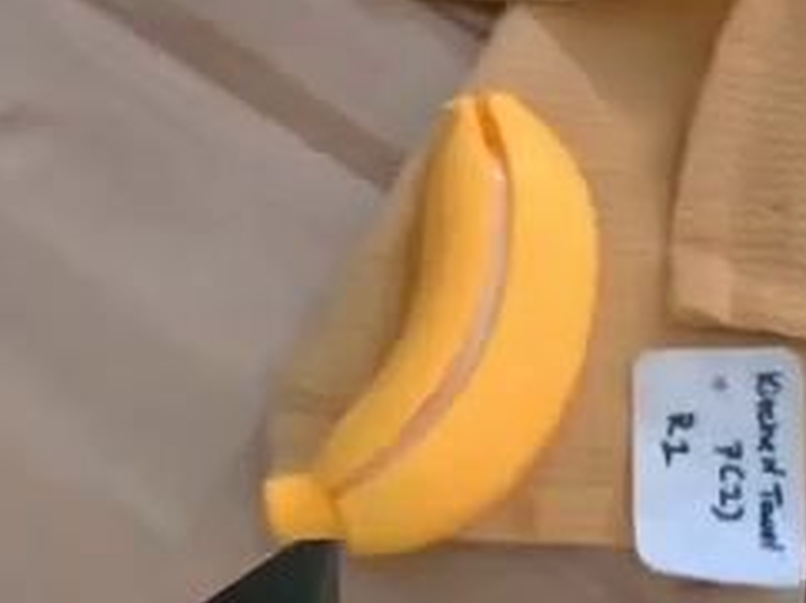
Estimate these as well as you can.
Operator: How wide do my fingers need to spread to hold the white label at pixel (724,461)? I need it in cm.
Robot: 3.5
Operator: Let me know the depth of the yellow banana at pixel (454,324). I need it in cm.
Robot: 20.0
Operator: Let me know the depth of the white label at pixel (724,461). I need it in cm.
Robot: 22.1
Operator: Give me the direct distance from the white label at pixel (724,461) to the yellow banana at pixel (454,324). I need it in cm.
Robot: 6.4
